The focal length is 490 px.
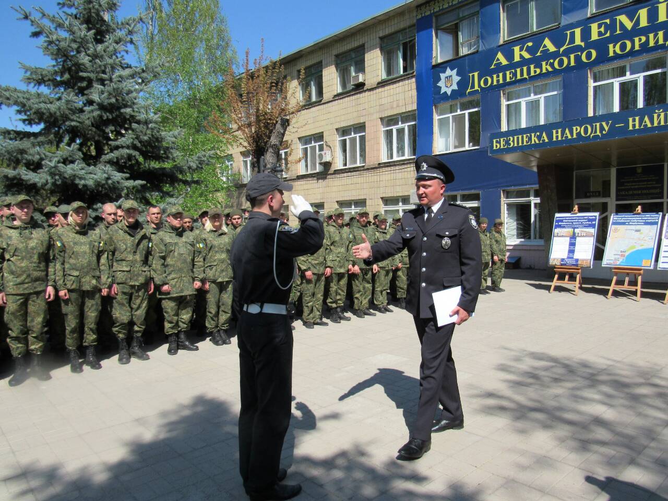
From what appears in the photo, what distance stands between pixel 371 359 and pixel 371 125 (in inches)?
667

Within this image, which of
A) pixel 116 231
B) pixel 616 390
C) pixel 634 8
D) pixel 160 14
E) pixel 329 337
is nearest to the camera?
pixel 616 390

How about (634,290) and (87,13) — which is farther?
(634,290)

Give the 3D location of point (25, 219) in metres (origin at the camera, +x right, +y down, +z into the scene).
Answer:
(-3.68, -0.36, 5.87)

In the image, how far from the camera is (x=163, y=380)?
5723mm

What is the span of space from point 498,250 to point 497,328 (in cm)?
491

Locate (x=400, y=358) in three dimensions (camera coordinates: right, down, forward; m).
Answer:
(0.87, 1.40, 6.41)

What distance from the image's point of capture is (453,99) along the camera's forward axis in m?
18.9

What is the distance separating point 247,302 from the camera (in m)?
3.20

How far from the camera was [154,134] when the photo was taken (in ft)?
30.8

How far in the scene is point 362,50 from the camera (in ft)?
73.4

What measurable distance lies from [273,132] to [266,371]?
1482 centimetres

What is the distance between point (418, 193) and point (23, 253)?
183 inches

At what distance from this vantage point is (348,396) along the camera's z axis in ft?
16.5

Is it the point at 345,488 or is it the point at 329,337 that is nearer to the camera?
the point at 345,488

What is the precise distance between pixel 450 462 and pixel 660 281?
521 inches

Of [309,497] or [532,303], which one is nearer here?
[309,497]

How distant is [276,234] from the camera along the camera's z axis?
3.07 meters

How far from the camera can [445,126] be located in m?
19.4

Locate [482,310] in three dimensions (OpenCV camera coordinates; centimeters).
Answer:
(298, 121, 989)

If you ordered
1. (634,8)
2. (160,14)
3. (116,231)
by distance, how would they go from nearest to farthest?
(116,231) → (634,8) → (160,14)

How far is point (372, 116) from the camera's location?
21766mm

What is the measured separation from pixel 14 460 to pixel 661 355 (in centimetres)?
718
